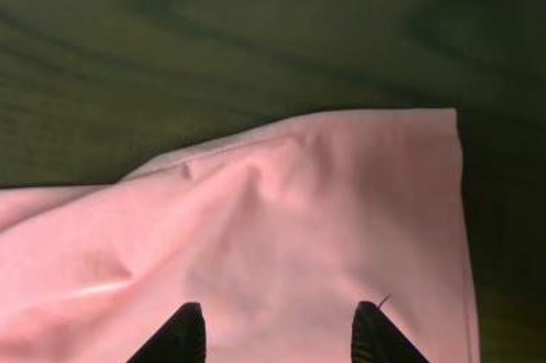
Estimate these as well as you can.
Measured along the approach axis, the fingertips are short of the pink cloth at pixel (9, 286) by 8.0 centimetres.
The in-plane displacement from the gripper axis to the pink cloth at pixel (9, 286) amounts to 11.4 centimetres to the left and 5.2 centimetres down.
